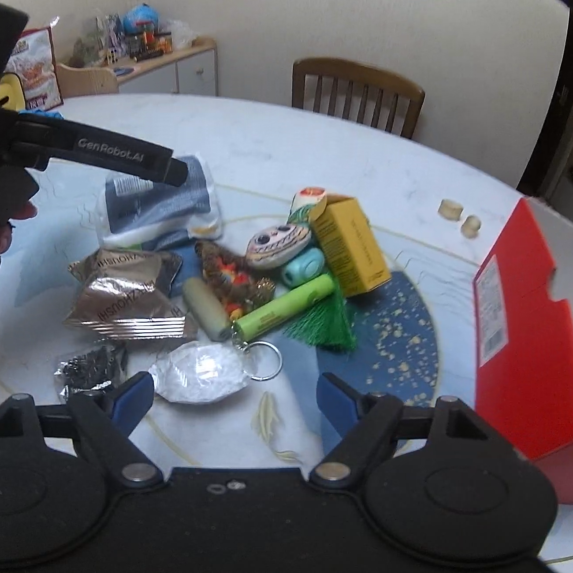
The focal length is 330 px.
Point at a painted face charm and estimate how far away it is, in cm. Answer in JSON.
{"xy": [277, 245], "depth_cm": 24.1}
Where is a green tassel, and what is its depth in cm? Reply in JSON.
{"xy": [326, 326], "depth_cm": 23.6}
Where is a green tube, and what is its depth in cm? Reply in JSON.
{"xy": [284, 309], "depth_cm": 23.4}
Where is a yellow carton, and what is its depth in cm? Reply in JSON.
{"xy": [350, 247], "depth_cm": 23.1}
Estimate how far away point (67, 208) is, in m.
0.342
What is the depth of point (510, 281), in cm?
19.4
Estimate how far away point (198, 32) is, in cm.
95.8
